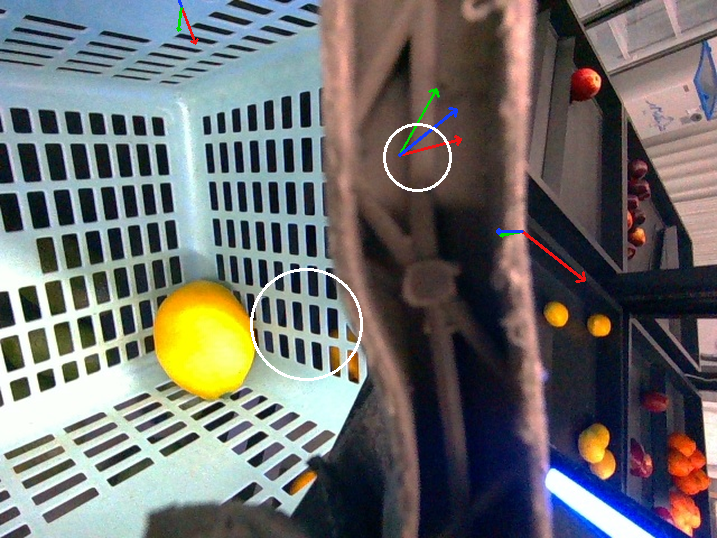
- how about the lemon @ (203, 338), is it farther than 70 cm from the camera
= nope
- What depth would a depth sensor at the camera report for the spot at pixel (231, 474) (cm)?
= 24.2
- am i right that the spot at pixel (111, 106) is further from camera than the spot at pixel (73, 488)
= yep
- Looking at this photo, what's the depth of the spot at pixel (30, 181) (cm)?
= 24.5
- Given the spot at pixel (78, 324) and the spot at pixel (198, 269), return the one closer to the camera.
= spot at pixel (78, 324)
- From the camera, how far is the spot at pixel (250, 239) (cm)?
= 30.4
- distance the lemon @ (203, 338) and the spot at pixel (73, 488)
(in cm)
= 10.4
